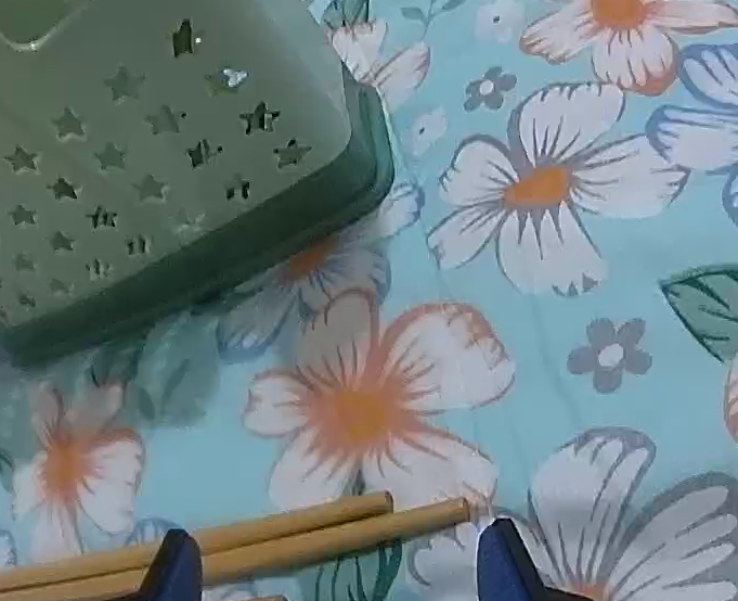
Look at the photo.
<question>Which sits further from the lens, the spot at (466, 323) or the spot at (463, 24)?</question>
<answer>The spot at (463, 24)</answer>
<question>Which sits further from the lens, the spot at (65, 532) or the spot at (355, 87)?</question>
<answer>The spot at (355, 87)</answer>
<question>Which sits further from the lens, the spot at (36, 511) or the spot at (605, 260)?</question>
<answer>The spot at (36, 511)</answer>
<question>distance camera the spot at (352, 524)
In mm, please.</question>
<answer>142mm</answer>
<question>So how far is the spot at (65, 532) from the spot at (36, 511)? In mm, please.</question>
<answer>20mm</answer>
